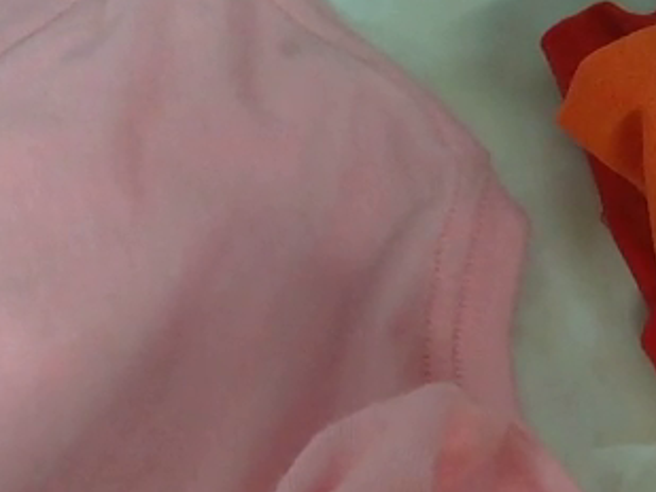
Operator: What's the distance to the spot at pixel column 567, row 370 from the camera position?
Robot: I'd estimate 0.209 m.
Operator: the depth at the spot at pixel column 153, row 384?
Robot: Roughly 0.215 m from the viewpoint.
Operator: How far back from the lens is the spot at pixel column 553, row 208?
Robot: About 0.219 m.
Operator: 0.6 m — is the spot at pixel column 300, row 66 closer than that to the camera?
Robot: yes
Operator: How far away does the spot at pixel column 47, row 47 sit from the point where this was shot?
Robot: Roughly 0.240 m.
Operator: Where along the depth axis is the spot at pixel column 616, row 5, counting from the camera?
Robot: Its depth is about 0.231 m.
Operator: How far back from the lens is the spot at pixel column 158, row 420?
Robot: It's 0.212 m away.
